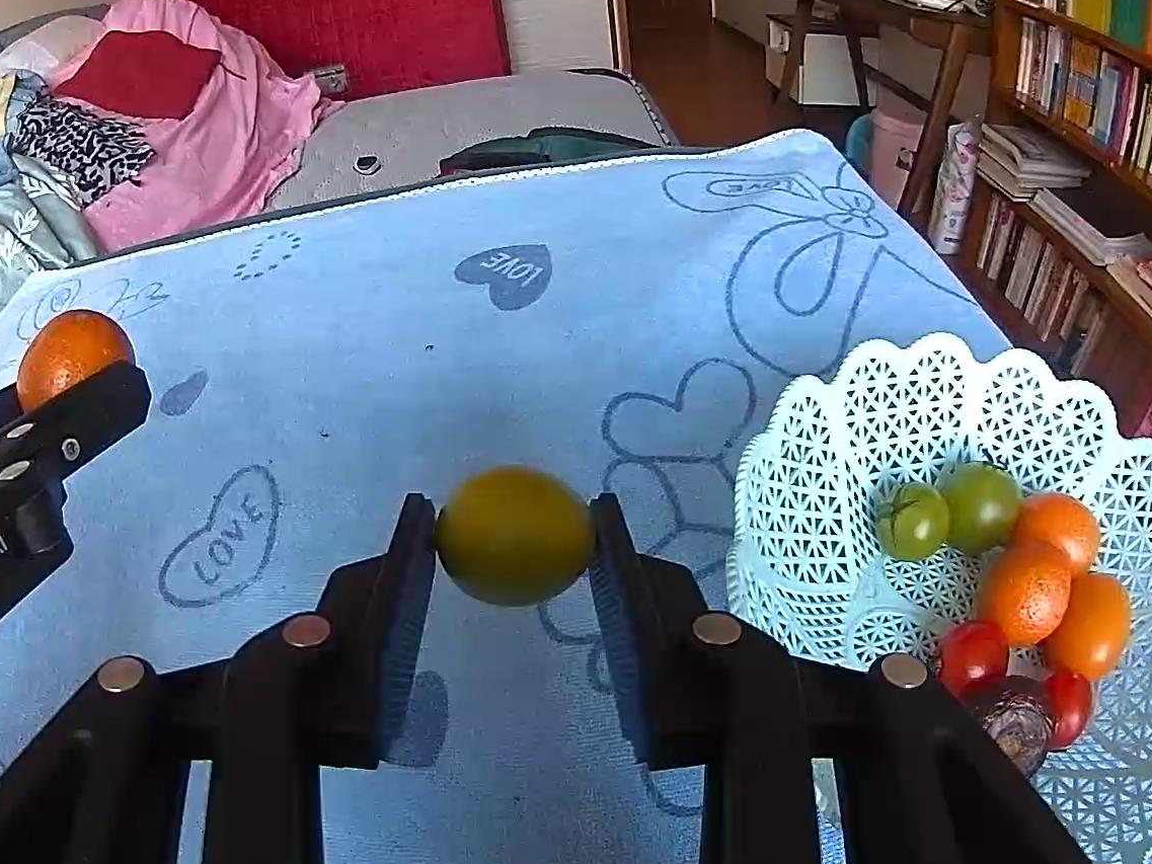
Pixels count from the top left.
**Question:** Tell me whether the yellow-green tomato located at (516, 536) has to head closer to the camera or farther from the camera to reach the white lattice fruit basket located at (868, 465).
**Answer:** Farther

**Question:** Answer right or left: where is the yellow-green tomato located at (516, 536) relative to the white lattice fruit basket located at (868, 465) in the photo?
**Answer:** Left

**Question:** Do you think the yellow-green tomato located at (516, 536) is narrow enough for the gripper fingers if they open to 10 mm? True or false?
**Answer:** False

